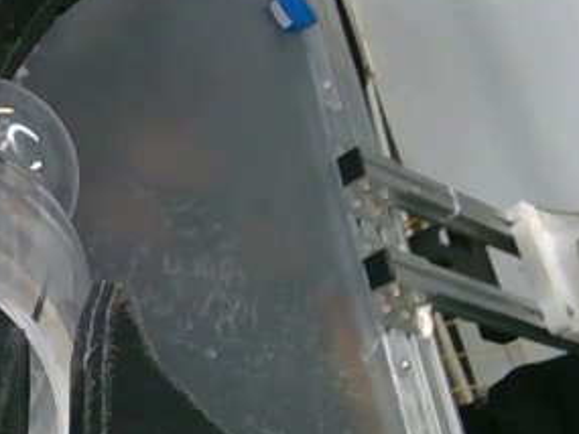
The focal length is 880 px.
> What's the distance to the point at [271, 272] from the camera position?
Approximately 71.4 cm
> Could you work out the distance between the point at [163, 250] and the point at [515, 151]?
Approximately 200.5 cm
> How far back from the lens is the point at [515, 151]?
Approximately 250.4 cm
